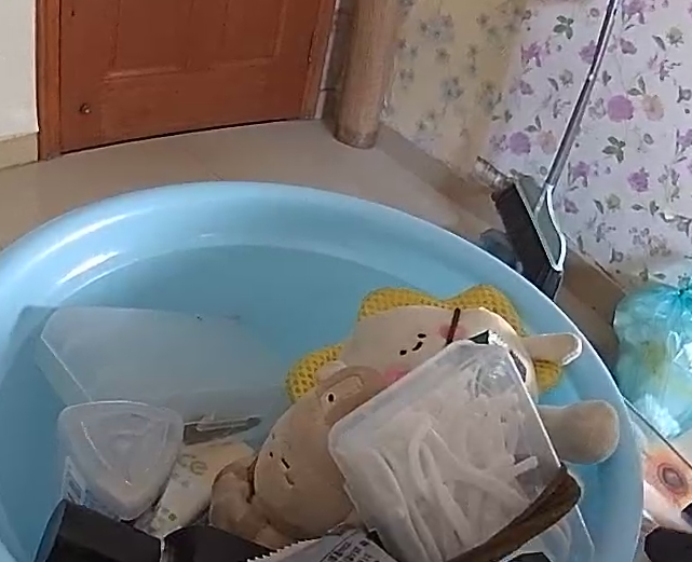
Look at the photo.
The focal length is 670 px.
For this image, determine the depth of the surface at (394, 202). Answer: 1.731 m
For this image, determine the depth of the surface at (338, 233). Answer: 0.320 m
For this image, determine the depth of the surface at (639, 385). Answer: 1.241 m
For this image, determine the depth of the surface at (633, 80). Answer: 1.351 m
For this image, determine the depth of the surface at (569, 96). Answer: 1.489 m
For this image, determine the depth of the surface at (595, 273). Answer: 1.522 m
